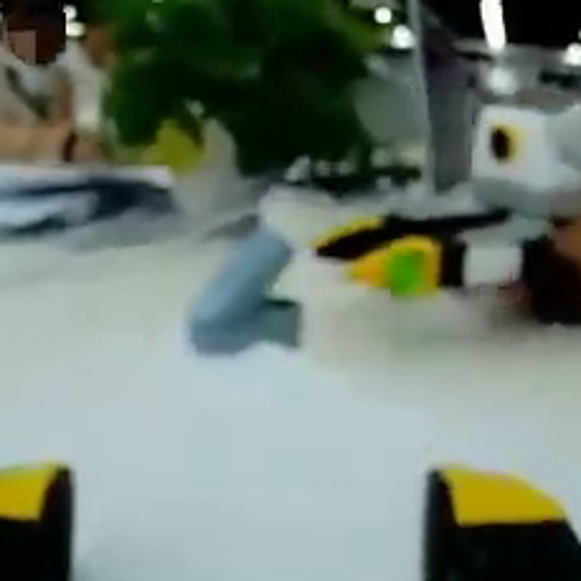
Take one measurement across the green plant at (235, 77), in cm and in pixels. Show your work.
Real span ≈ 25.7 cm
Endpoints: (112, 77), (364, 77)
Span in the image = 364 − 112 = 252 px
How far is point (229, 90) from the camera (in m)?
0.47
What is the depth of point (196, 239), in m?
0.51
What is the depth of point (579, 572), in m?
0.06
